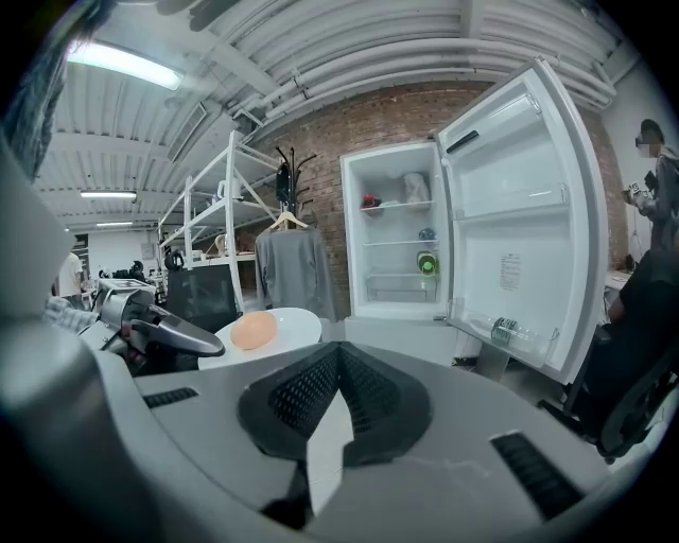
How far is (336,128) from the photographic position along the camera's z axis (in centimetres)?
104.9

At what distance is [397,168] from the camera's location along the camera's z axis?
471mm

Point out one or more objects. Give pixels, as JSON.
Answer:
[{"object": "brick wall", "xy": [393, 119]}]

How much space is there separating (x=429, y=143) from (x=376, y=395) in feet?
1.857

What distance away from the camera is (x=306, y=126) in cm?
116.3

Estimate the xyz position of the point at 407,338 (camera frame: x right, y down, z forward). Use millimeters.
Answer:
(181, 185, 391)

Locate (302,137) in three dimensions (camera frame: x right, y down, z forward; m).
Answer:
(-0.334, -1.188, 1.182)

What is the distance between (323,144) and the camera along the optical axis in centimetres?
110.5

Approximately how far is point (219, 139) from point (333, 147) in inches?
54.42

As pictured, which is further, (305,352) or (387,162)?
(387,162)

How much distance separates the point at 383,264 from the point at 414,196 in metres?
0.322

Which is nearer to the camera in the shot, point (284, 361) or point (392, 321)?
point (284, 361)

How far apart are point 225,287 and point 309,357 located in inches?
42.83

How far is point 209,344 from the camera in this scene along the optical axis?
0.133 m

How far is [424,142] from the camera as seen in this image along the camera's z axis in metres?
0.376

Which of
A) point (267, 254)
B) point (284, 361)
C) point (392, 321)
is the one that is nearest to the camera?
point (284, 361)

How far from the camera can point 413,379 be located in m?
0.061

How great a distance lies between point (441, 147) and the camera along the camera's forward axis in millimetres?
285
